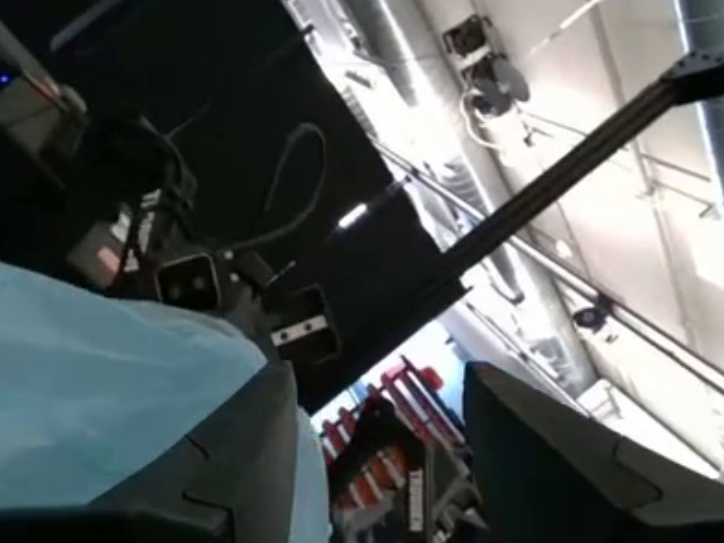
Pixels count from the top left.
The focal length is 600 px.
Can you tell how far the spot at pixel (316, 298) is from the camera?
The range from the camera to the spot at pixel (316, 298) is 45.7 cm.
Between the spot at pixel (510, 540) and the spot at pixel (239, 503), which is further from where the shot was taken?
Depth comparison of the spot at pixel (239, 503) and the spot at pixel (510, 540): the farther is the spot at pixel (510, 540).
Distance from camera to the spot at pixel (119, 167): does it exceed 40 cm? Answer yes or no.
yes
